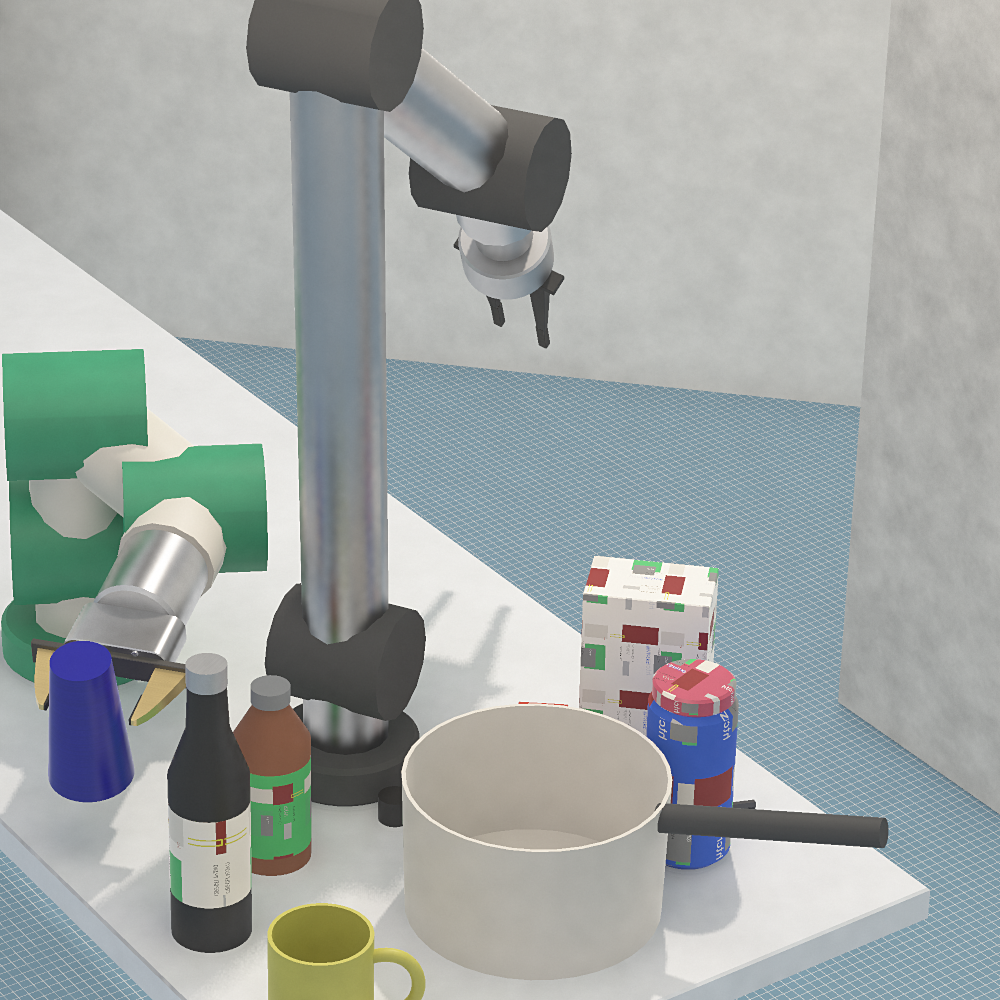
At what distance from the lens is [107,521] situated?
3.01 metres

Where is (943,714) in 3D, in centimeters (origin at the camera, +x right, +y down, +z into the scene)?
(50.9, 24.6, 427.5)

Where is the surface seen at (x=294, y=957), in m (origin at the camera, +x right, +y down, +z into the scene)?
(-0.147, 0.327, 2.668)

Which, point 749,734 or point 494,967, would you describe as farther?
point 749,734

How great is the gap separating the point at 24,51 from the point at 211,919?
257.7 centimetres

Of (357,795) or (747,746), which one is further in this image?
(747,746)

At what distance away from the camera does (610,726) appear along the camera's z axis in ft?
9.27

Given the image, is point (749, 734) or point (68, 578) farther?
point (749, 734)

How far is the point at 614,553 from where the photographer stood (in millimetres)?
4751

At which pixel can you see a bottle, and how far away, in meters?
(277, 778), 2.790 meters

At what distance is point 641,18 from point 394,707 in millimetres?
2176

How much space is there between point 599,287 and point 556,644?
2.01 meters

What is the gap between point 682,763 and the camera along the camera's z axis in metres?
2.80

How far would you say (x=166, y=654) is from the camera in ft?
9.27

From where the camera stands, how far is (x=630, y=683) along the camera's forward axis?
2911 millimetres

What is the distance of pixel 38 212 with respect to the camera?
5.21 m

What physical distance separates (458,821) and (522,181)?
0.49 metres

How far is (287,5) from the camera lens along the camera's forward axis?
2617 millimetres
